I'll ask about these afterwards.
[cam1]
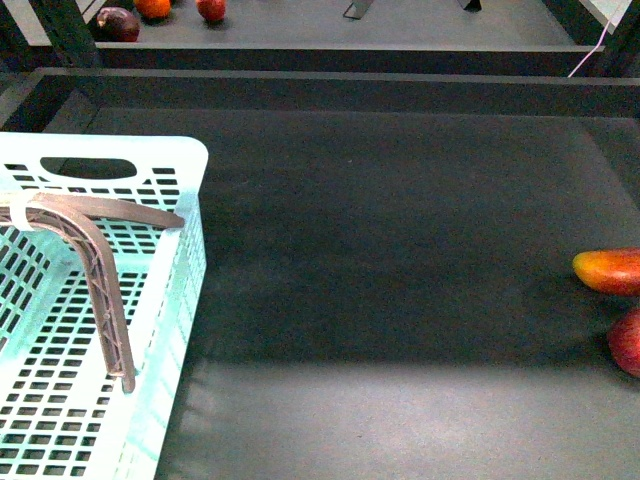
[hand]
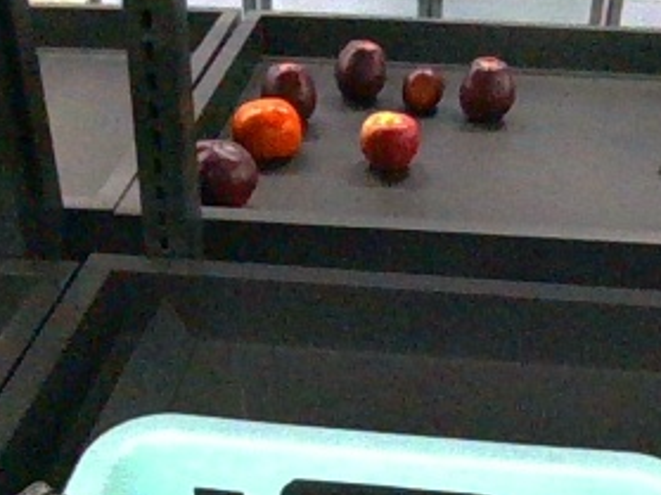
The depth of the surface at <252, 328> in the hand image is 0.831 meters.
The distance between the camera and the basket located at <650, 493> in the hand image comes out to 0.410 meters.
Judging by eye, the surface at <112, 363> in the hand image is 0.791 meters from the camera.
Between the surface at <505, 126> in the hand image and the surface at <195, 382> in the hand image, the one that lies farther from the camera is the surface at <505, 126> in the hand image.
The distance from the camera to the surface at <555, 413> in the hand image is 0.755 meters.
